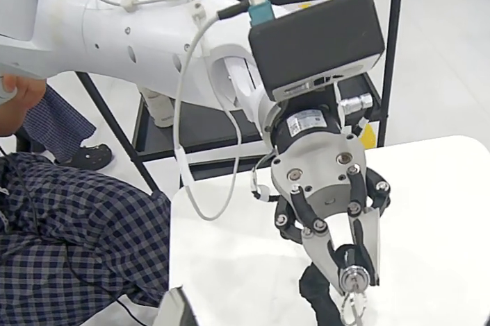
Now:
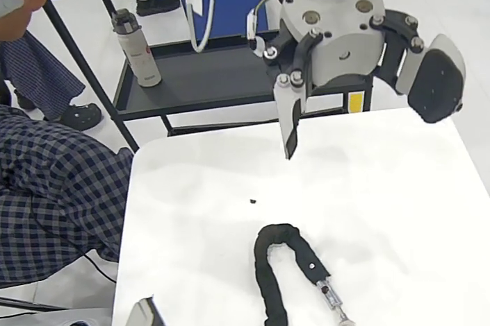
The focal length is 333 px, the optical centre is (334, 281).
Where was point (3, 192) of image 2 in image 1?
[35, 242]
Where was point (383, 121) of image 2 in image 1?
[418, 152]
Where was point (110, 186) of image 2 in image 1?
[150, 232]
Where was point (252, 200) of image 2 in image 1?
hidden
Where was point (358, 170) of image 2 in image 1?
[402, 203]
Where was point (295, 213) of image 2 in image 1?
hidden
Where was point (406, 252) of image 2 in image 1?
[463, 283]
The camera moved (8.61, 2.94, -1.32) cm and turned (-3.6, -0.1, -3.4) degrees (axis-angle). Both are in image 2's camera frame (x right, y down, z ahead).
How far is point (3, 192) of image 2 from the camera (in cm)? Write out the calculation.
Same point in image 1: (35, 242)
Lens distortion: too large to triangulate
Depth by eye: about 59.6 cm
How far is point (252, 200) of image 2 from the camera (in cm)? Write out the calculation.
Same point in image 1: hidden, so can't triangulate
Depth by eye: about 54.9 cm
